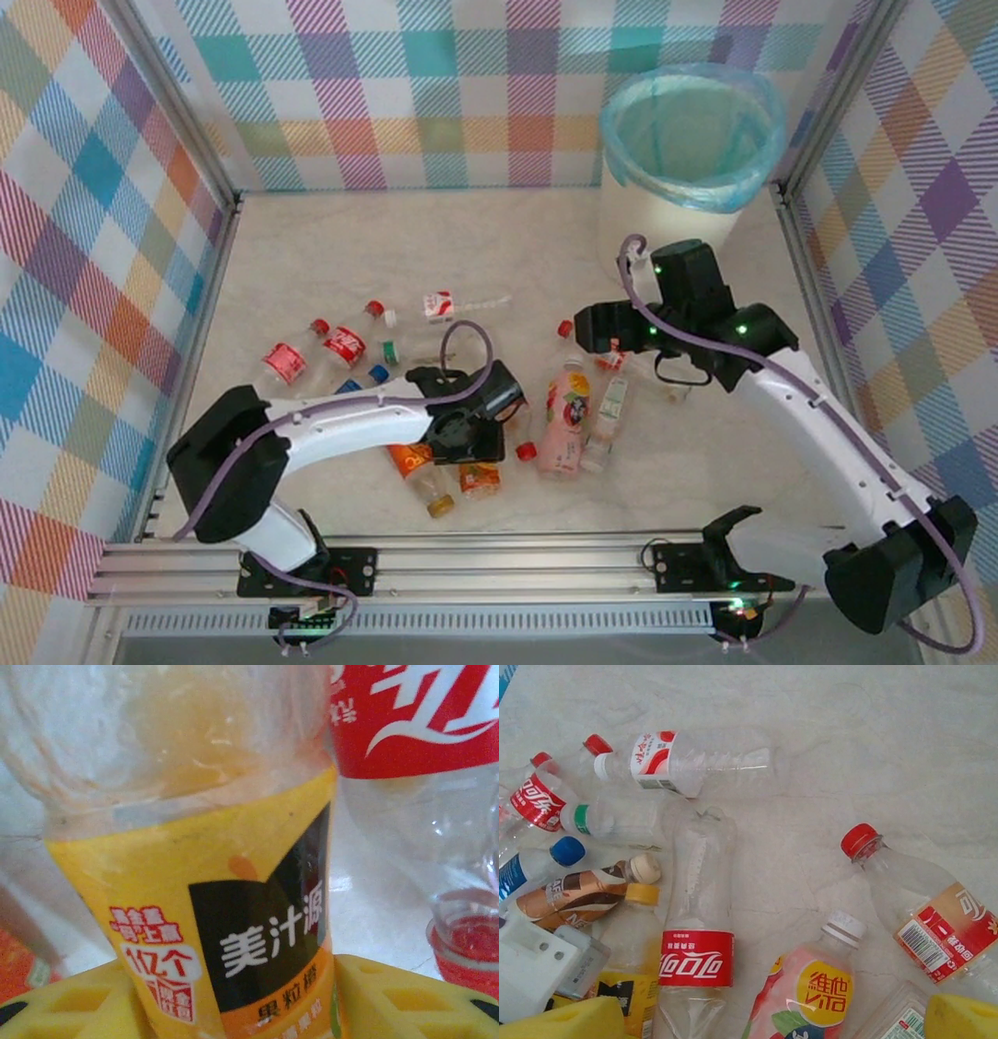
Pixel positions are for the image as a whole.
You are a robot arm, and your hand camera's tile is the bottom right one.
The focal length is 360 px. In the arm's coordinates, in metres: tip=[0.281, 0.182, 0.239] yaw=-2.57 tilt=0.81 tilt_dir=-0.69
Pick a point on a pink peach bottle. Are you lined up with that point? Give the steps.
Pink peach bottle: at (799, 1024)
Spot straight below the gripper: (851, 999)
Error right in the image: about -0.035 m
Error up in the image: about -0.016 m
Image right, in the arm's axes = (cos(yaw), sin(yaw)) = (cos(-2.57), sin(-2.57)) = (-0.841, -0.541)
Image up, in the arm's axes = (-sin(yaw), cos(yaw)) = (0.541, -0.841)
Move = error right * image right + error up * image up = -0.035 * (-0.841, -0.541) + (-0.016) * (0.541, -0.841) = (0.021, 0.032) m
Target = tip + move = (0.281, 0.182) + (0.021, 0.032) = (0.302, 0.214) m
Distance to move = sqrt(0.021^2 + 0.032^2) = 0.038 m
Lined up (within 0.02 m)? 0.038 >= 0.02, so no
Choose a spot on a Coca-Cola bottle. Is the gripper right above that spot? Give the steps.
Coca-Cola bottle: at (695, 960)
Spot straight below the gripper: (851, 999)
Error right in the image: about -0.122 m
Error up in the image: about 0.031 m
Image right, in the arm's axes = (cos(yaw), sin(yaw)) = (cos(-2.57), sin(-2.57)) = (-0.841, -0.541)
Image up, in the arm's axes = (-sin(yaw), cos(yaw)) = (0.541, -0.841)
Move = error right * image right + error up * image up = -0.122 * (-0.841, -0.541) + 0.031 * (0.541, -0.841) = (0.119, 0.040) m
Target = tip + move = (0.281, 0.182) + (0.119, 0.040) = (0.400, 0.222) m
Distance to move = sqrt(0.119^2 + 0.040^2) = 0.126 m
Lined up (within 0.02 m)? 0.126 >= 0.02, so no
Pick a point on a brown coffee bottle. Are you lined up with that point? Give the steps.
Brown coffee bottle: at (578, 891)
Spot straight below the gripper: (851, 999)
Error right in the image: about -0.267 m
Error up in the image: about 0.105 m
Image right, in the arm's axes = (cos(yaw), sin(yaw)) = (cos(-2.57), sin(-2.57)) = (-0.841, -0.541)
Image up, in the arm's axes = (-sin(yaw), cos(yaw)) = (0.541, -0.841)
Move = error right * image right + error up * image up = -0.267 * (-0.841, -0.541) + 0.105 * (0.541, -0.841) = (0.281, 0.056) m
Target = tip + move = (0.281, 0.182) + (0.281, 0.056) = (0.562, 0.238) m
Distance to move = sqrt(0.281^2 + 0.056^2) = 0.287 m
Lined up (within 0.02 m)? 0.287 >= 0.02, so no
